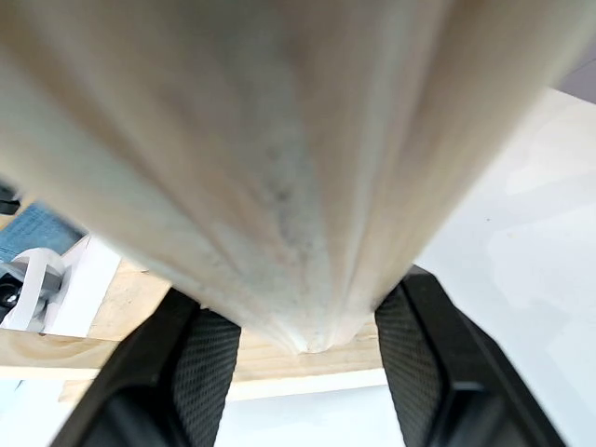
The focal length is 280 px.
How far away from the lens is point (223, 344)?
2.86 inches

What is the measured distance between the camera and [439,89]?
1.53 inches

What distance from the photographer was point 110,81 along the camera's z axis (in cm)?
3.6

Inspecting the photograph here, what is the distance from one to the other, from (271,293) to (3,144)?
0.169 feet

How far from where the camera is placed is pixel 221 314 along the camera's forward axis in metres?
0.070

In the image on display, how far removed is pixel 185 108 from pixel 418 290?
5.9cm

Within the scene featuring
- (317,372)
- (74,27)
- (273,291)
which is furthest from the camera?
(317,372)

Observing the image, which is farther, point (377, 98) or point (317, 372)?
point (317, 372)

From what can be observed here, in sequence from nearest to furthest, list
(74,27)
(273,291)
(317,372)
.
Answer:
(74,27) → (273,291) → (317,372)

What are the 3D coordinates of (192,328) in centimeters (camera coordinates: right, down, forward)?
(-2.4, 1.8, 6.0)

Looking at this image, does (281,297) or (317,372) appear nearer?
(281,297)

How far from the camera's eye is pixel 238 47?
0.033 meters

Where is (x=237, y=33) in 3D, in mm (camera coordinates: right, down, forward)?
(-8, -24, 32)

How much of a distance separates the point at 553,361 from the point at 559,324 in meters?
0.019

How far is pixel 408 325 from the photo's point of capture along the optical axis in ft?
0.208

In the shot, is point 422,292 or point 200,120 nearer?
point 200,120

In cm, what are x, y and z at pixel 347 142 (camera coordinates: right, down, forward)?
(0.6, -1.5, 4.2)

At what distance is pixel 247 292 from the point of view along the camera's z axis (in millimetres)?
64

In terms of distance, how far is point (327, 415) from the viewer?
0.538ft

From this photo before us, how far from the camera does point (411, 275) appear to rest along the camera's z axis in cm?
6.9

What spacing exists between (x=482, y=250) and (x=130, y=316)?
0.771ft

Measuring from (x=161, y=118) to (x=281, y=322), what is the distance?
54 mm
